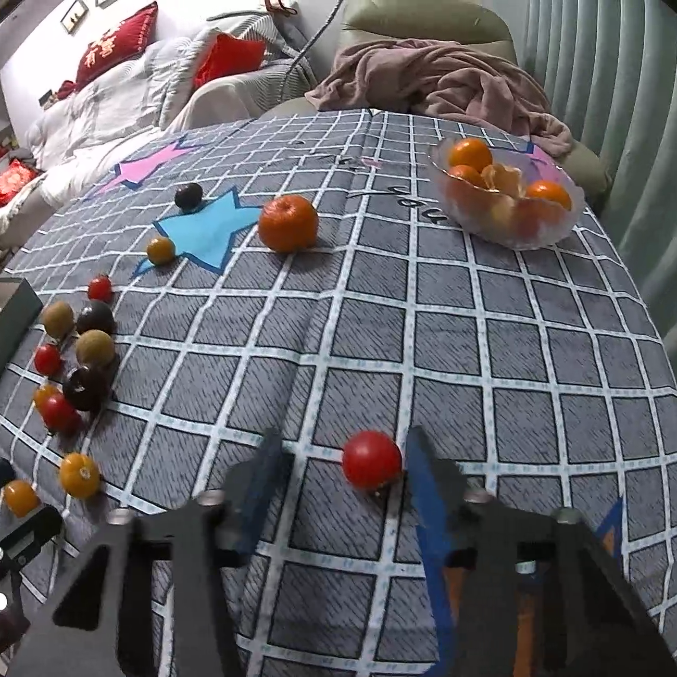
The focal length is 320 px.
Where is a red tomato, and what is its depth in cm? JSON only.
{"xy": [372, 459], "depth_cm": 10.7}
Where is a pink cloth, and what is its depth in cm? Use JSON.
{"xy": [435, 88], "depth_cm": 59.7}
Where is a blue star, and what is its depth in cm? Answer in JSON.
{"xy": [204, 236], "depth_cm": 22.2}
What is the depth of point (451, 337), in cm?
15.8
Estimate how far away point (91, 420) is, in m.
0.134
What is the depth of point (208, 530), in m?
0.064
